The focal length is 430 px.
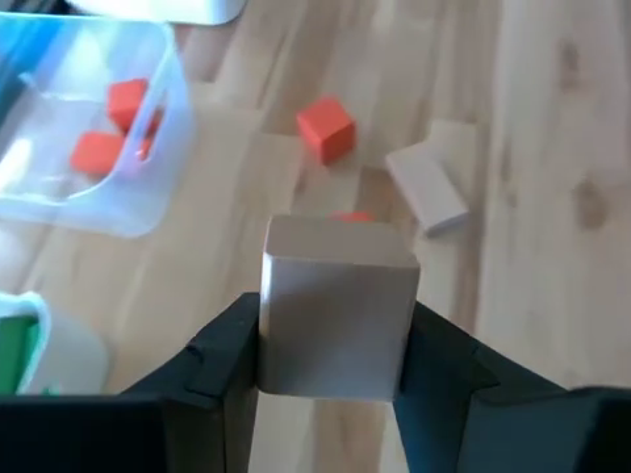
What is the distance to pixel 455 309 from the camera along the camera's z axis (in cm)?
26.6

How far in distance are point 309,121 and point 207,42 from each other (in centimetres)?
15.3

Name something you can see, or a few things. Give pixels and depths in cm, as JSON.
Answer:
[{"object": "pale wood cube", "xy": [338, 305], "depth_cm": 8.3}]

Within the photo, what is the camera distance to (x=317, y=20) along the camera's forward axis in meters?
0.37

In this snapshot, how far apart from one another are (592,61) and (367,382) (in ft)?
1.16

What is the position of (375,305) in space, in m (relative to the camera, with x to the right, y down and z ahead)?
(0.011, 0.013, 0.083)

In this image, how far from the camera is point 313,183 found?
0.31 meters

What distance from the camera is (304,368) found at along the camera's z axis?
0.285ft

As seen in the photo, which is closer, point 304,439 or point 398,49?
point 304,439

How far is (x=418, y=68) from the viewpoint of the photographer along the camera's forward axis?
344 millimetres

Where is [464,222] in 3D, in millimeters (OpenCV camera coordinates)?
(98, -9, 289)

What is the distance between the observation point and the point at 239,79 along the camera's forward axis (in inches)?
13.93

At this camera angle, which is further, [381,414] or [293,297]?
[381,414]

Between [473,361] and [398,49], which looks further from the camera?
[398,49]

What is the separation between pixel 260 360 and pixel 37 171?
0.33 metres

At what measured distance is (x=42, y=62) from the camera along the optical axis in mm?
360

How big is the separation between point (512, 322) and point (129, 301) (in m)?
0.24

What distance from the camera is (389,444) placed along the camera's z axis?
23.8 centimetres
